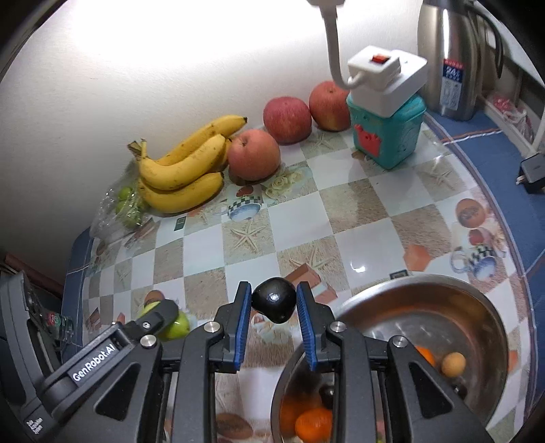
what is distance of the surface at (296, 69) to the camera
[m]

0.271m

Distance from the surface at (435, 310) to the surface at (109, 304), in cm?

50.9cm

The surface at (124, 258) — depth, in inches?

13.3in

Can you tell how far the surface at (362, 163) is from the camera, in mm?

248mm

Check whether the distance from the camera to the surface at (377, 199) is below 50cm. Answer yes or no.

Yes

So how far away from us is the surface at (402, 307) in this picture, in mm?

157mm

